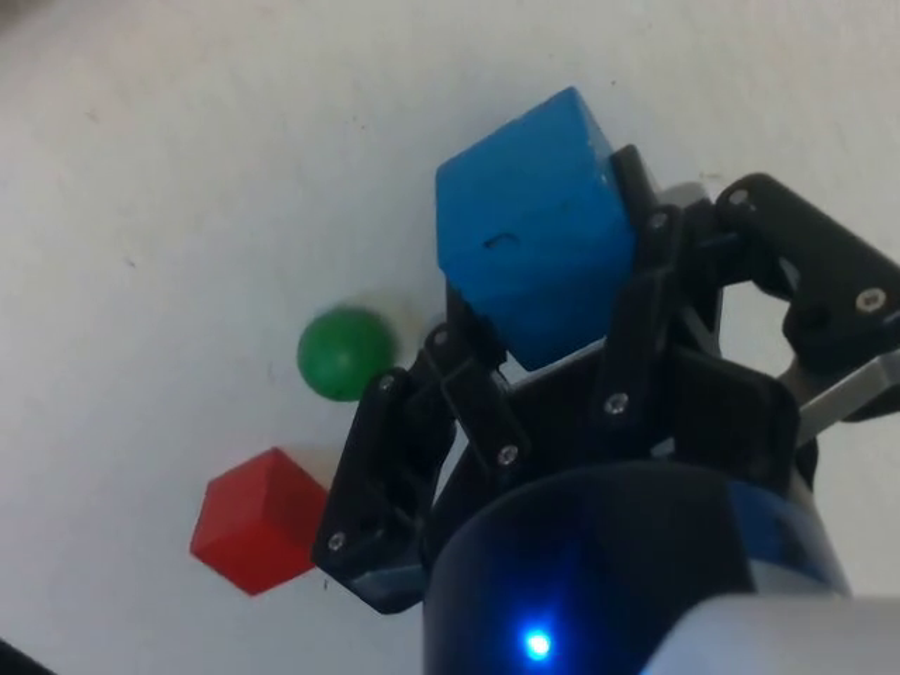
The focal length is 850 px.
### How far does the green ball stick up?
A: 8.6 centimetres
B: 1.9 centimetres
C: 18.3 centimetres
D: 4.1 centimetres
D: 4.1 centimetres

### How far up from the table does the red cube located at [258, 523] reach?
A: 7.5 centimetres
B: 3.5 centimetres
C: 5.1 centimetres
C: 5.1 centimetres

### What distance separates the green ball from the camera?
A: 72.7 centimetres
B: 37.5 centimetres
B: 37.5 centimetres

